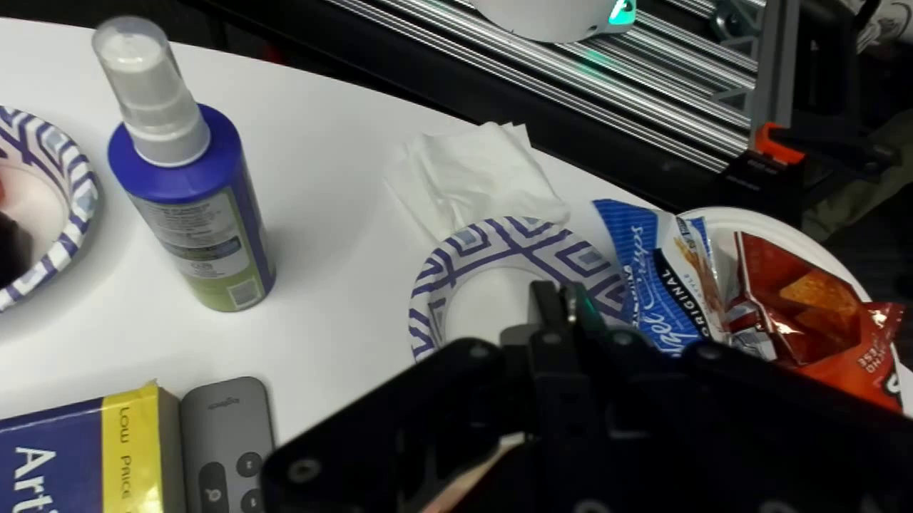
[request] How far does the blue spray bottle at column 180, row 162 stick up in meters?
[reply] 0.188 meters
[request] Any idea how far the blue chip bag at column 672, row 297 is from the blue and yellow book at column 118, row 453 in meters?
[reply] 0.296 meters
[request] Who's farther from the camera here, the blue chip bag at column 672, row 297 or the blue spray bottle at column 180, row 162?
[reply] The blue chip bag
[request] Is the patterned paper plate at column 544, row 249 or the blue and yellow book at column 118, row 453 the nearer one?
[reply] The blue and yellow book
